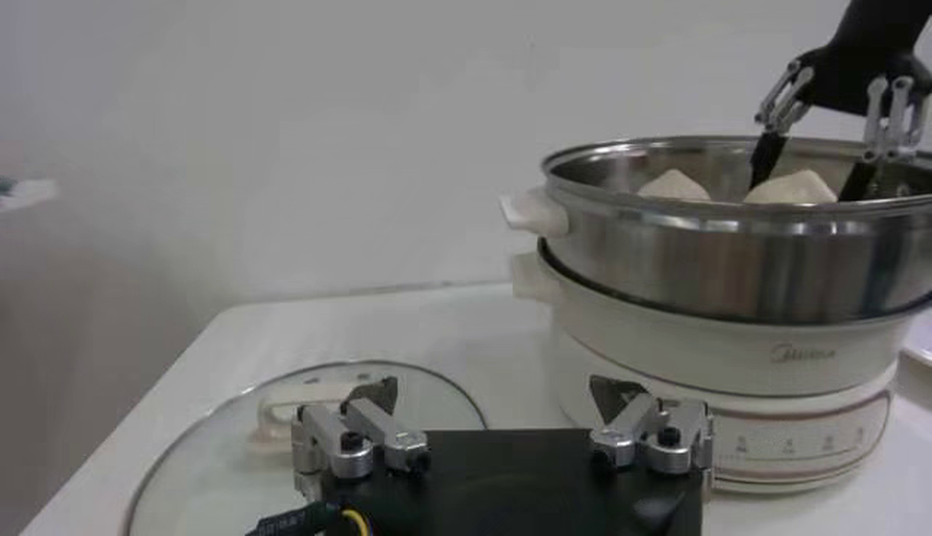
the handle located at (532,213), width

4.2 centimetres.

